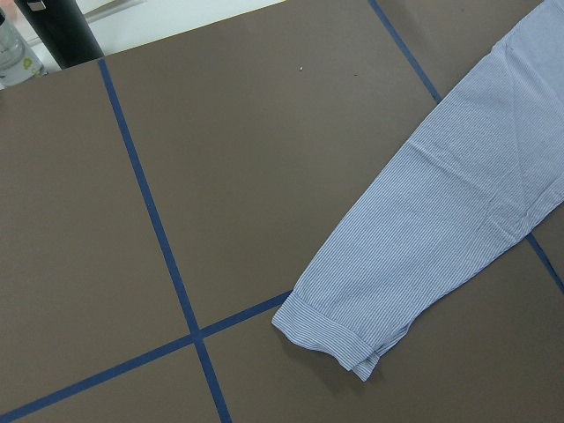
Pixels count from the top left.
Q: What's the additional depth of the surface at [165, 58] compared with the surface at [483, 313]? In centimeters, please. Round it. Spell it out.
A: eleven centimetres
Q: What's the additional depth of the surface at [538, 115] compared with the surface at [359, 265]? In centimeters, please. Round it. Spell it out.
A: eight centimetres
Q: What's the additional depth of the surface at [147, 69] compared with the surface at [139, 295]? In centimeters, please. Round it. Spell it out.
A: eleven centimetres
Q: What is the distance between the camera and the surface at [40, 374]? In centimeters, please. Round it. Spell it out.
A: forty-two centimetres
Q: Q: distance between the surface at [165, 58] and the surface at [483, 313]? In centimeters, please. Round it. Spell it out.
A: fifty-one centimetres
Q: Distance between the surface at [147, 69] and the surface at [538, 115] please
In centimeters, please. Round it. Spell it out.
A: fifty-three centimetres
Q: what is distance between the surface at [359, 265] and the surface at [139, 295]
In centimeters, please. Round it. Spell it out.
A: twenty-five centimetres
